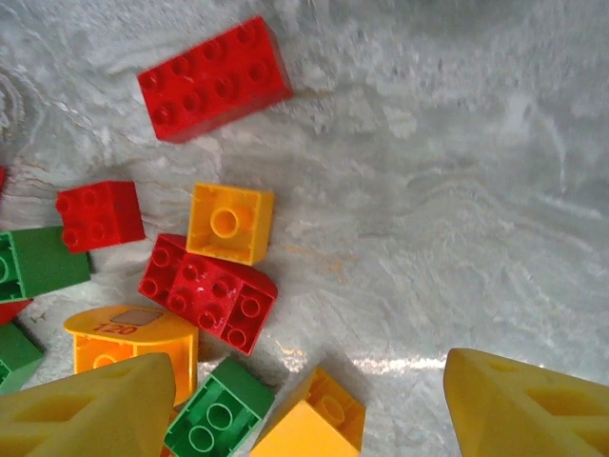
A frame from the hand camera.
Turned upside down, would this picture show the green brick at column 36, row 262 on the gripper's left? Answer: no
If a vertical crop line were drawn between the small orange-yellow plastic brick at column 229, row 228 and the green brick at column 36, row 262, which side, left or right, should you keep to retain the green brick at column 36, row 262? Answer: left
